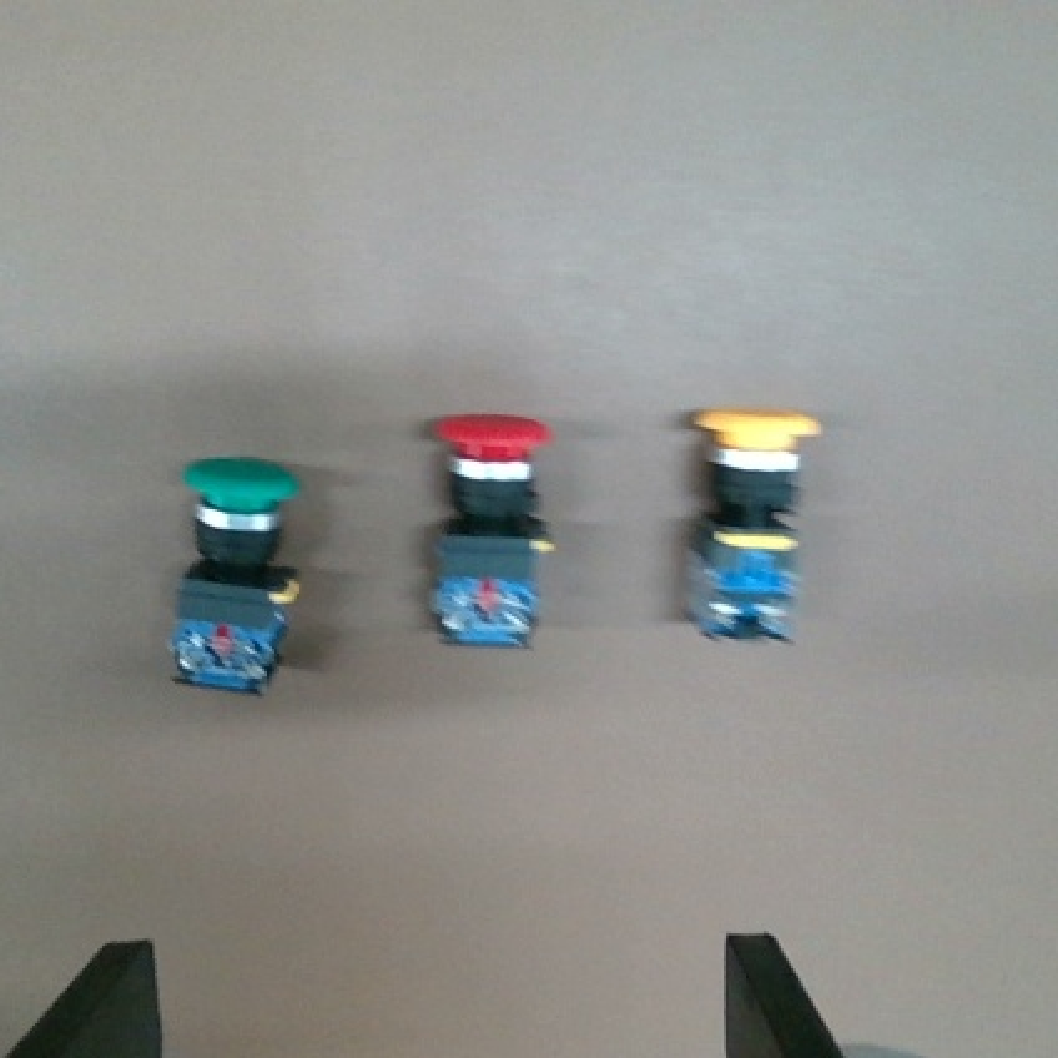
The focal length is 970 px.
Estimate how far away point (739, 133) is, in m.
0.320
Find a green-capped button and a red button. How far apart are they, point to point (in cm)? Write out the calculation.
Green-capped button: pixel (235, 485), depth ≈ 31.6 cm
Red button: pixel (485, 435), depth ≈ 31.5 cm
Offset across the image ≈ 8.3 cm
Depth offset = 31.6 − 31.5 = 0.1 cm
Straight-line distance = √(offset across the image² + depth offset²) = √(8.3² + 0.1²) = 8.3 cm
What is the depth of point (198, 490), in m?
0.348
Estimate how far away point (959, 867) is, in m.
0.397
